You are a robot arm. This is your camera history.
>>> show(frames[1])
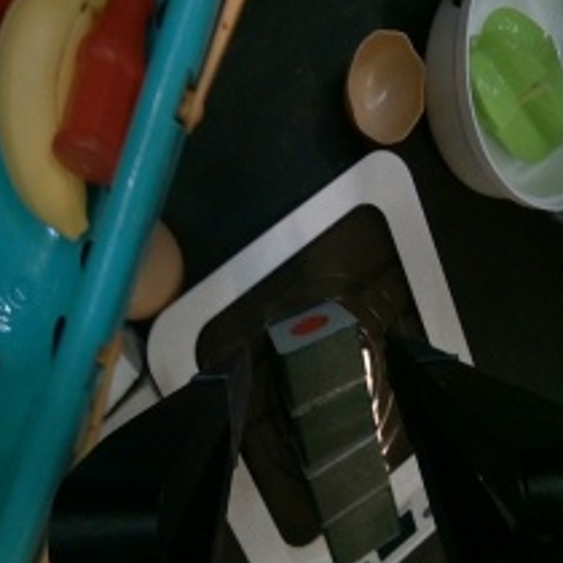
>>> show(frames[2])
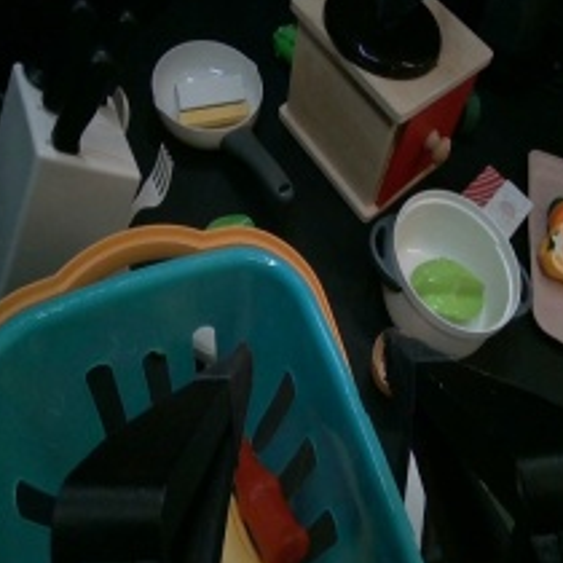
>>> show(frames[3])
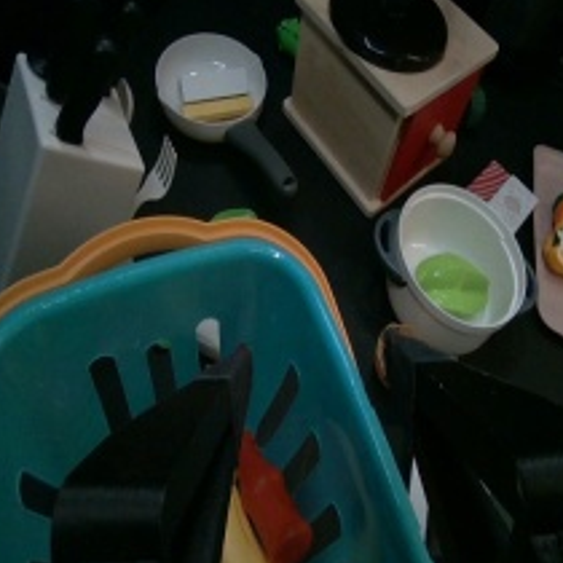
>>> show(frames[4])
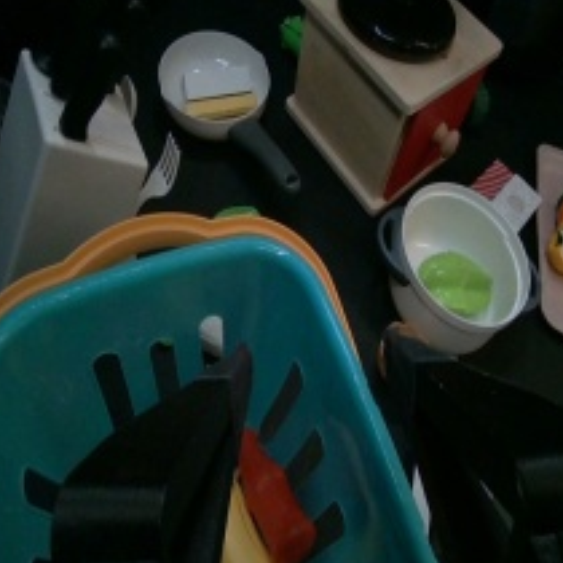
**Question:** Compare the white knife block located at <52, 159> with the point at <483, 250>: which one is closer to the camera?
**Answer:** white knife block located at <52, 159>

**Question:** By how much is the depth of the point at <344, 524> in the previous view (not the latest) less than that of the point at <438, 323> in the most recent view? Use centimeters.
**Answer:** 11.4

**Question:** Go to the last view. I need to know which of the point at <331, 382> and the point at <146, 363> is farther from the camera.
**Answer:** point at <146, 363>

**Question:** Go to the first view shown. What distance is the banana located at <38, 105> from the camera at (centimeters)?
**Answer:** 18.4

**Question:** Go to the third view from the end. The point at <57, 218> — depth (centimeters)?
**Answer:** 27.7

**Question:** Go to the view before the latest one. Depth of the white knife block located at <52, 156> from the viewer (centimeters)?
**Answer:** 25.5

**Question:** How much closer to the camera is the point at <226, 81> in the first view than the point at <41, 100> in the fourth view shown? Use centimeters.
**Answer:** 3.7

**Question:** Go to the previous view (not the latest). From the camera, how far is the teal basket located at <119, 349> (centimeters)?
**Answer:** 24.4

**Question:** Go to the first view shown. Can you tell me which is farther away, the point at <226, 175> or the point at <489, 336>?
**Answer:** point at <489, 336>

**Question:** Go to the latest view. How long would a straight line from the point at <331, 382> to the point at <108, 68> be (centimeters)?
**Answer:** 18.0

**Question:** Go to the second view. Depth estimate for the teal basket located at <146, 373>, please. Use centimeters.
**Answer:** 26.2

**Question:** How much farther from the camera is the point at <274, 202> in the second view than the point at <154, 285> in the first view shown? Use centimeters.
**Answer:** 16.3

